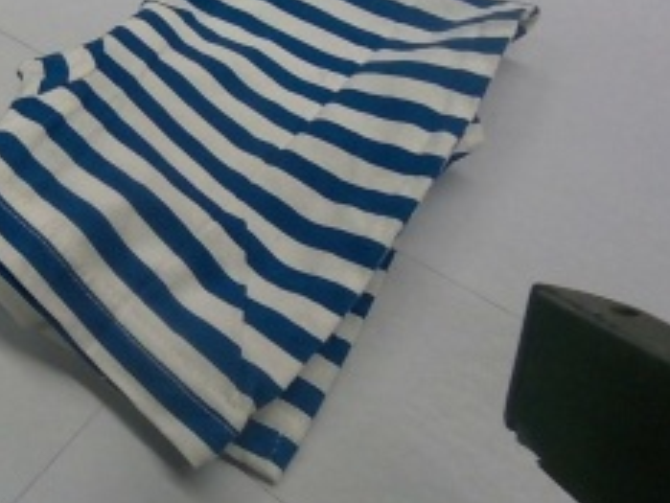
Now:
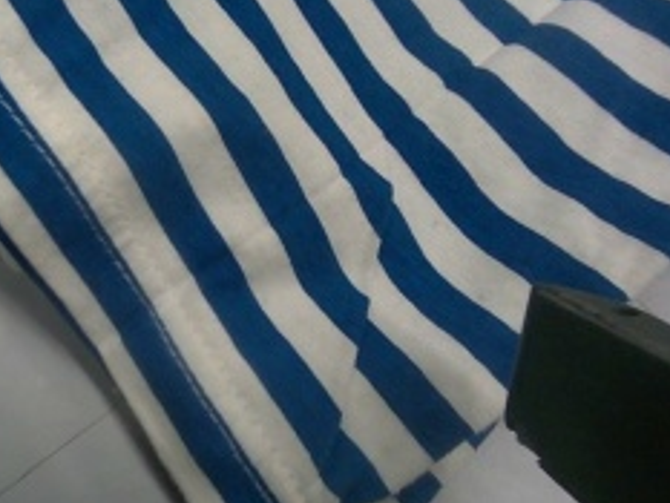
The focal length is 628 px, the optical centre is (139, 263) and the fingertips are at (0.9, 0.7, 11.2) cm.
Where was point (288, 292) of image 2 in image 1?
[195, 291]
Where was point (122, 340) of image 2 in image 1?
[100, 343]
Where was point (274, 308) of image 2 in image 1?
[189, 302]
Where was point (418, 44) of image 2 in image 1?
[245, 144]
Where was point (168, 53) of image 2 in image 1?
[94, 170]
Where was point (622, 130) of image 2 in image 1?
[366, 164]
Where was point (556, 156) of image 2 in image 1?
[335, 186]
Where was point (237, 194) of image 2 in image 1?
[151, 240]
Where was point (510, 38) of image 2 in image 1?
[297, 131]
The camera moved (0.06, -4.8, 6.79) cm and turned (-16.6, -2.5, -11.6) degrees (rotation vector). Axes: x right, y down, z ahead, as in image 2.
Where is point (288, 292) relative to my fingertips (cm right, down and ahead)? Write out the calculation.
Same point in image 1: (195, 291)
Lens distortion: small
Corrected for the turn = (195, 291) rotated by (16.6, 2.5, 11.6) degrees = (236, 121)
Parallax in y = 121 - 292 = -171 px
Pixels from centre = 121 - 263 = -142 px
Depth = (focal length * move down - pixels from centre * move ahead) / parallax = (628 * (-4.8) - (-142) * 6.79) / (-171) = (-3014.4 - (-964.18)) / (-171) = -2050.22 / (-171) = 12.0 cm
Right of the camera = (x - centre x) * depth / focal length = (288 - 139) * 12.0 / 628 = 2.8 cm
Down from the camera = (y - centre y) * depth / focal length = (292 - 263) * 12.0 / 628 = 0.6 cm
Offset = (right, down, depth) - fingertips = (2.8, 0.6, 12.0) - (0.9, 0.7, 11.2) = (1.9, -0.1, 0.8) cm
Between the fingers? maybe
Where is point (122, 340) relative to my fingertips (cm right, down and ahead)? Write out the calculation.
Same point in image 1: (100, 343)
Lens distortion: small
Corrected for the turn = (100, 343) rotated by (16.6, 2.5, 11.6) degrees = (130, 154)
Parallax in y = 154 - 340 = -186 px
Pixels from centre = 154 - 263 = -109 px
Depth = (focal length * move down - pixels from centre * move ahead) / parallax = (628 * (-4.8) - (-109) * 6.79) / (-186) = (-3014.4 - (-740.11)) / (-186) = -2274.29 / (-186) = 12.2 cm
Right of the camera = (x - centre x) * depth / focal length = (122 - 139) * 12.2 / 628 = -0.3 cm
Down from the camera = (y - centre y) * depth / focal length = (340 - 263) * 12.2 / 628 = 1.5 cm
Offset = (right, down, depth) - fingertips = (-0.3, 1.5, 12.2) - (0.9, 0.7, 11.2) = (-1.2, 0.8, 1.0) cm
Between the fingers? maybe
